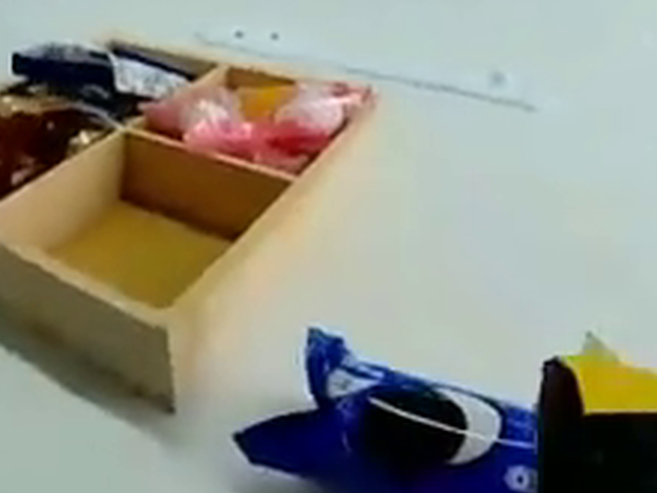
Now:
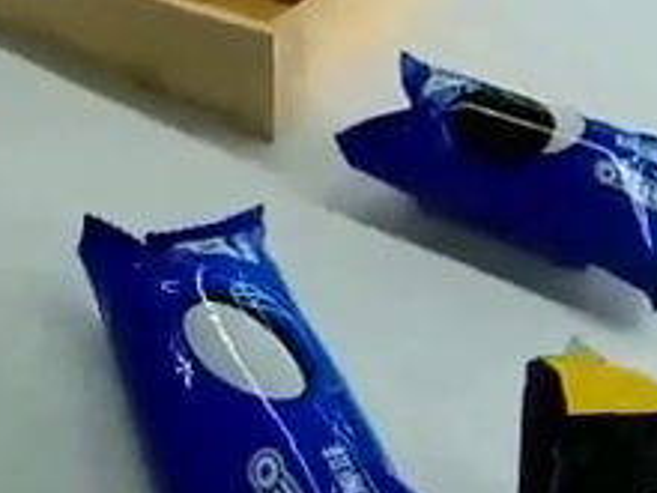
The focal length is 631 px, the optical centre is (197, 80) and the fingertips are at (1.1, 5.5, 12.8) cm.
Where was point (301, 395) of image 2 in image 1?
out of view
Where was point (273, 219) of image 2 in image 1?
out of view
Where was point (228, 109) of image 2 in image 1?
[129, 377]
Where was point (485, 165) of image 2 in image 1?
[391, 474]
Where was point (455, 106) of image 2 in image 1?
[359, 407]
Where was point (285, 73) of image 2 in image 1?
[184, 357]
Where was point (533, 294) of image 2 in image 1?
out of view
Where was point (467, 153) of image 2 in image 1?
[371, 462]
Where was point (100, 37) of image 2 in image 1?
out of view
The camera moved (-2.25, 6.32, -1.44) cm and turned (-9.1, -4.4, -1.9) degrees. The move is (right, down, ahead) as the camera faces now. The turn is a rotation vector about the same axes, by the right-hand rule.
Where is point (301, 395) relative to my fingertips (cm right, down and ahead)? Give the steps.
In image 1: out of view, so can't triangulate
Depth by eye ≈ 10.9 cm
Right of the camera ≈ 2.0 cm
Down from the camera ≈ 6.0 cm
From the fingertips = (right, down, depth) - fingertips = (2.0, 6.0, 10.9) - (1.1, 5.5, 12.8) = (0.9, 0.5, -1.9) cm
Would closing now pinch that exact spot? yes
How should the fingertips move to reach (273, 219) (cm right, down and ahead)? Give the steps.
In image 1: out of view, so can't triangulate
Depth by eye ≈ 20.1 cm
Right of the camera = (x - centre x) × depth / focal length = (273 - 197) × 20.1 / 631 = 2.4 cm
Down from the camera = (y - centre y) × depth / focal length = (219 - 80) × 20.1 / 631 = 4.4 cm
From the fingertips = (right, down, depth) - fingertips = (2.4, 4.4, 20.1) - (1.1, 5.5, 12.8) = (1.3, -1.1, 7.3) cm
Would closing now pinch that exact spot? no
